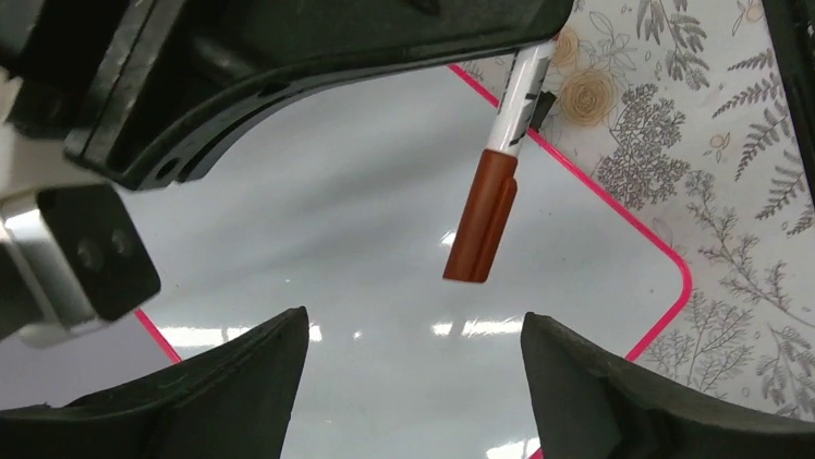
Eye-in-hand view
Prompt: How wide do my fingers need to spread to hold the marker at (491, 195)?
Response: About 1.1cm.

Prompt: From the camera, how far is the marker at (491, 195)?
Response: About 13.4cm.

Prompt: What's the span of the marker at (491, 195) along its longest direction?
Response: About 6.9cm.

